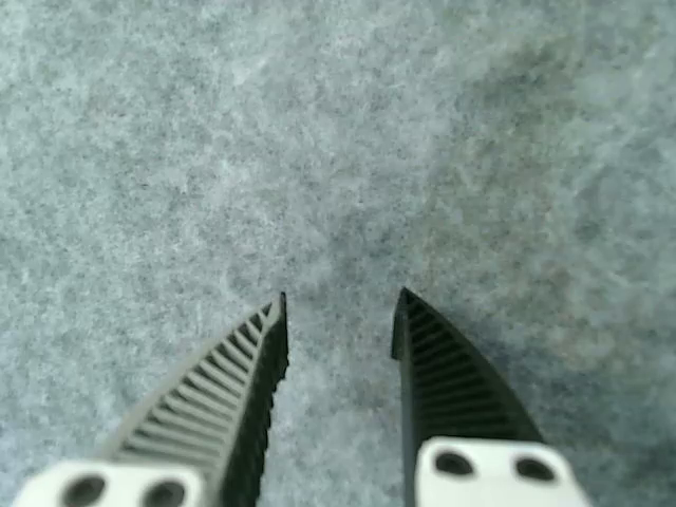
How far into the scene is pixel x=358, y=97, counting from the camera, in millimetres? 132
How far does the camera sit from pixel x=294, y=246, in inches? 5.4
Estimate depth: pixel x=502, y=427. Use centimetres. 8.6
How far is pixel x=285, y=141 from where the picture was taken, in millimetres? 136
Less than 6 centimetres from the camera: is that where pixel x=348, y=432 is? no
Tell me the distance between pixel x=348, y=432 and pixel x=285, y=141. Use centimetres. 8.5
